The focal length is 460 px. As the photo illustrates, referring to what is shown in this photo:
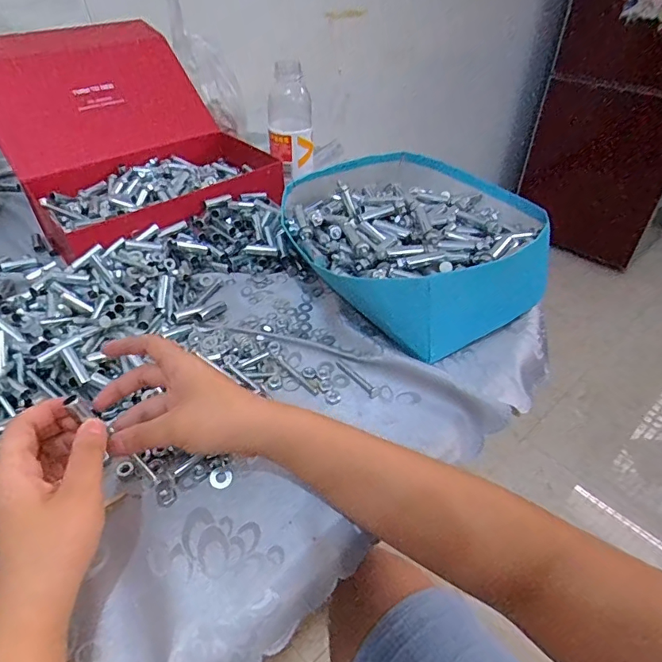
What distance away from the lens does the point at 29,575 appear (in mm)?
243

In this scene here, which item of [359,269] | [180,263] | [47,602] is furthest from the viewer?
[180,263]

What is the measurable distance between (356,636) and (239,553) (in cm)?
30.5

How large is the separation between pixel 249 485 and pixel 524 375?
0.291 metres

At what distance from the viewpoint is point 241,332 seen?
48.8cm

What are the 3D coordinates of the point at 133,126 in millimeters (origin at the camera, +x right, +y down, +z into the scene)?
(-294, -304, 682)

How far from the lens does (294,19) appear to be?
1254mm

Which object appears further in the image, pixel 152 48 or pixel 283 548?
pixel 152 48

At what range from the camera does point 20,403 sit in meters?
0.395

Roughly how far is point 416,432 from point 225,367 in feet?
0.606

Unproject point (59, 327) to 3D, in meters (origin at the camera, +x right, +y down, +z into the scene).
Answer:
(-0.269, -0.004, 0.453)

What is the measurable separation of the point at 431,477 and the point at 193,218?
43.0cm

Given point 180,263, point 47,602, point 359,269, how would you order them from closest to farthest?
point 47,602 < point 359,269 < point 180,263

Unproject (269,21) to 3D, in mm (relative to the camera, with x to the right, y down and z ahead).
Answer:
(-175, -883, 1304)

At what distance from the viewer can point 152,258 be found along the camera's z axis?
1.753 feet

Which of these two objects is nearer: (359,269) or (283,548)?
(283,548)

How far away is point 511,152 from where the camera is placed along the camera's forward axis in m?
1.559

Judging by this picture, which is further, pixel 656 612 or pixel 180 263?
pixel 180 263

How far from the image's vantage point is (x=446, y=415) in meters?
0.417

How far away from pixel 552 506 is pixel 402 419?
1033 millimetres

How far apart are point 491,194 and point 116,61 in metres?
0.596

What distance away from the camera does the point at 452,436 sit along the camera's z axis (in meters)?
0.409

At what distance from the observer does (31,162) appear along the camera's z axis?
2.003 feet
